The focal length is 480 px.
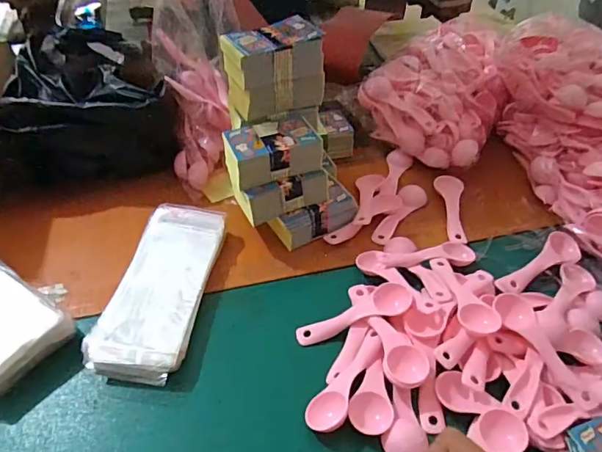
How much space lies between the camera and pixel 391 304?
0.452 meters

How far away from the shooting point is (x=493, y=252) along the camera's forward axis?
1.787 feet

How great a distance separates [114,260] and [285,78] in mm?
269

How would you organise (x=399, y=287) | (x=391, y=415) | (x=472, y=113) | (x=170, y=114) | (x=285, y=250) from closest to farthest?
(x=391, y=415), (x=399, y=287), (x=285, y=250), (x=170, y=114), (x=472, y=113)

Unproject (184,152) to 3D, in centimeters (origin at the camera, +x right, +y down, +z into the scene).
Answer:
(-14.7, -9.3, 60.4)

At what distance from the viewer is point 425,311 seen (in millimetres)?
439

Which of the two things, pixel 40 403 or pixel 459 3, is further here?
pixel 459 3

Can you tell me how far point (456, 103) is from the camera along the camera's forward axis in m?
0.639

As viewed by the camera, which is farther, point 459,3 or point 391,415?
point 459,3

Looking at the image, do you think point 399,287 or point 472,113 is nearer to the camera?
point 399,287

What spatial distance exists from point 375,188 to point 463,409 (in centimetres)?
28.3

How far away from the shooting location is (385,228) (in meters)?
0.554

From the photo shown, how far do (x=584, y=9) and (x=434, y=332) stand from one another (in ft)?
4.624

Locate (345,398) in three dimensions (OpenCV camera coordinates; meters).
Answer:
(0.036, 0.141, 0.391)

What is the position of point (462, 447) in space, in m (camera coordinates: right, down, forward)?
(0.078, 0.108, 0.233)

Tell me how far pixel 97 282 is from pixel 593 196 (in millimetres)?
547

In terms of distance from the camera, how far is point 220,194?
596 mm

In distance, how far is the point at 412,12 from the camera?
3.206ft

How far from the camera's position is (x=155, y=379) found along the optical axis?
1.326 feet

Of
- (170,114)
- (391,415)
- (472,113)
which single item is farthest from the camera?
(472,113)

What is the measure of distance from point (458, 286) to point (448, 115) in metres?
0.272

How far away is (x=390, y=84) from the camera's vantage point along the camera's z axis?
0.650 metres

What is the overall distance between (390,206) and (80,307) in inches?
13.86
